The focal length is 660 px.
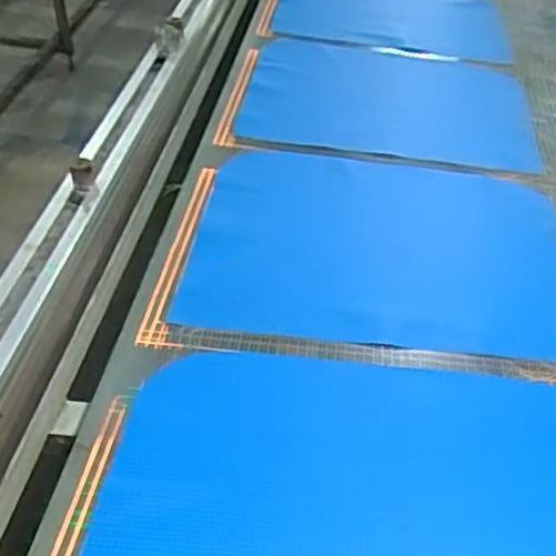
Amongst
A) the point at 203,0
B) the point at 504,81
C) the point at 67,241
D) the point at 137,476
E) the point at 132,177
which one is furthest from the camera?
the point at 203,0

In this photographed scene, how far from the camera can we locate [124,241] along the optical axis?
0.771 metres

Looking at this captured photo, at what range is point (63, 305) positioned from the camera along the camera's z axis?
703 millimetres

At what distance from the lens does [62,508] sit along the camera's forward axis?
1.755 ft

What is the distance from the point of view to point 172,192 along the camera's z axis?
0.854m

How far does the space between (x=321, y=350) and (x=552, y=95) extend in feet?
2.153

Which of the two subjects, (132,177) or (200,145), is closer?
(132,177)

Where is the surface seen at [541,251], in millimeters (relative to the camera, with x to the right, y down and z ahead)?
(321, -33, 774)

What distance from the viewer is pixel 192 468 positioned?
1.878 feet

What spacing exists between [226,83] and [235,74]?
0.037 m

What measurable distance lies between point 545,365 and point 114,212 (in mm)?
501

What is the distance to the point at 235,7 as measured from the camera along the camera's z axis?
1.190 meters

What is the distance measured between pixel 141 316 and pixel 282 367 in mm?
152

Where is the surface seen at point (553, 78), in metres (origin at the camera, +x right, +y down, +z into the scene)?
(0.463, -0.335, 1.085)

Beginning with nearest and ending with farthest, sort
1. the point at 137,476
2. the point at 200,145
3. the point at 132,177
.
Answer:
the point at 137,476 < the point at 132,177 < the point at 200,145

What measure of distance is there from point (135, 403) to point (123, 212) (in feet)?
0.861

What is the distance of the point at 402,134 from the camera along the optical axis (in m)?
1.046

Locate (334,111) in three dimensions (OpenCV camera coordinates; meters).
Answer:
(0.091, -0.252, 1.035)

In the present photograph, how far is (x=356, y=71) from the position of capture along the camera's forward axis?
1138mm

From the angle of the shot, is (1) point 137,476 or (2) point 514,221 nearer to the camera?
(1) point 137,476

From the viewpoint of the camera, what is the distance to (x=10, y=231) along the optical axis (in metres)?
1.958

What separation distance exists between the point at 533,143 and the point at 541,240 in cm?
26.9

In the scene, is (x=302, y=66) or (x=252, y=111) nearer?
(x=252, y=111)
